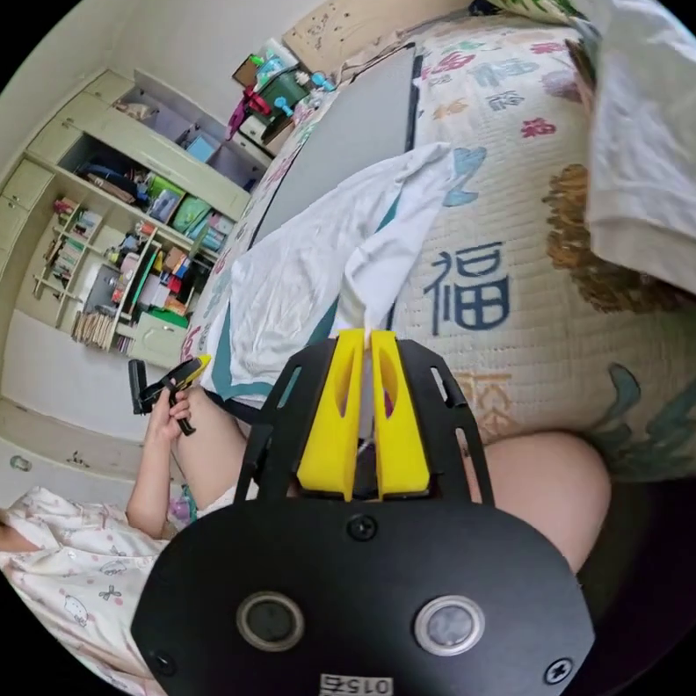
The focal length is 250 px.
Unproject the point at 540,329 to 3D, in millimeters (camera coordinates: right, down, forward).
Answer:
(164, -14, 170)

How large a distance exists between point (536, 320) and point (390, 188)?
26.9cm

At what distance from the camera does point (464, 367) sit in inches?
8.35

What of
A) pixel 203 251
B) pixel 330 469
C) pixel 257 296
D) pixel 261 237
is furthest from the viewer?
pixel 203 251

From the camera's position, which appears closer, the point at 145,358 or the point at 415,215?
the point at 415,215

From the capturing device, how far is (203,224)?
2469 mm

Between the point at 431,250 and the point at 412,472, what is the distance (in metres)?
0.261

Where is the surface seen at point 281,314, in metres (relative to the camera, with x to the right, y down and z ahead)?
(-0.117, -0.058, 0.422)

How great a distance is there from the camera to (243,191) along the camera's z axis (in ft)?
8.829

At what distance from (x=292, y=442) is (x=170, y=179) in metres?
3.332

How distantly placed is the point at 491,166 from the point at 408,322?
24.9 centimetres

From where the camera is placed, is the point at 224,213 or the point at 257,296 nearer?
the point at 257,296

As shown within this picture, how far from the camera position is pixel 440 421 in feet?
0.240

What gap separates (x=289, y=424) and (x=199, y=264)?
119.01 inches

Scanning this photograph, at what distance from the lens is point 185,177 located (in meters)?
2.093

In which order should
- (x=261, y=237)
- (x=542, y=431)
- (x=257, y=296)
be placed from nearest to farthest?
1. (x=542, y=431)
2. (x=257, y=296)
3. (x=261, y=237)

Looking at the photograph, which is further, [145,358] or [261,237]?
[145,358]

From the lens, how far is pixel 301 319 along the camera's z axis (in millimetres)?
374

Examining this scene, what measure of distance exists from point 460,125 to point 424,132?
0.241 ft

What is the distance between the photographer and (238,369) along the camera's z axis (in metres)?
0.472

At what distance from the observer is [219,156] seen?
2437 mm

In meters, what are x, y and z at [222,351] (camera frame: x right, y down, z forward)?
(-0.306, 0.011, 0.566)

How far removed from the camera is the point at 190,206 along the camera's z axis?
229.0 centimetres
